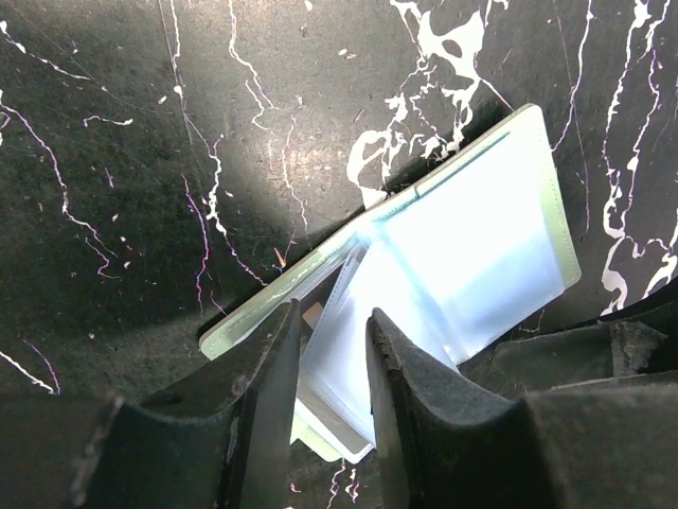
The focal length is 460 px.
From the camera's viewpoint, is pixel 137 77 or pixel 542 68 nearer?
pixel 137 77

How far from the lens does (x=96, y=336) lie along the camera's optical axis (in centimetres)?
15.8

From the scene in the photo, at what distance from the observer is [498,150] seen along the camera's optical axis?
0.182m

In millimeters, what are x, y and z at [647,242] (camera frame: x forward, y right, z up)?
(259, 176, 7)

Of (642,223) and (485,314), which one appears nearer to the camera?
(485,314)

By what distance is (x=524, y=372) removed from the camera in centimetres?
21.8

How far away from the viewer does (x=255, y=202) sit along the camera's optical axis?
0.526 ft

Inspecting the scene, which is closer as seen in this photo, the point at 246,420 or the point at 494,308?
the point at 246,420

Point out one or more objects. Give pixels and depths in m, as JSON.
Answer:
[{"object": "holder", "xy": [467, 243], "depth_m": 0.193}]

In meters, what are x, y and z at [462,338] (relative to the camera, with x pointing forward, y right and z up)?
(0.216, 0.058, -0.040)

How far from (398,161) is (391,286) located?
0.160ft

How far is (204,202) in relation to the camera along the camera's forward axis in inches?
6.04

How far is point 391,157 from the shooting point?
17.4 centimetres

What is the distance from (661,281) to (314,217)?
0.239m

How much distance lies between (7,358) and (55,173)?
6.6cm

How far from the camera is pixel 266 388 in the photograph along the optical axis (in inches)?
3.56

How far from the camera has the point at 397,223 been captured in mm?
178

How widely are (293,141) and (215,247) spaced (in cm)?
4.6
